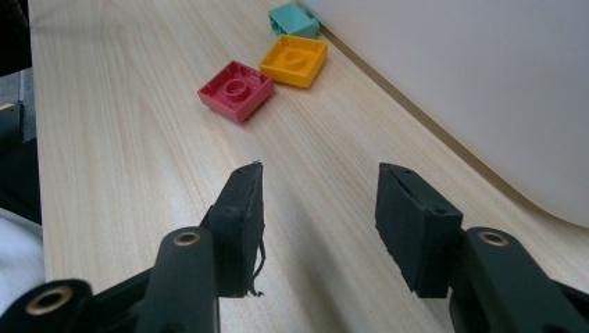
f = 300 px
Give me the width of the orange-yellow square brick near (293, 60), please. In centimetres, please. 3.4
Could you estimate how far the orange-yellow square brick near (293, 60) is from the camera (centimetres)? 18.9
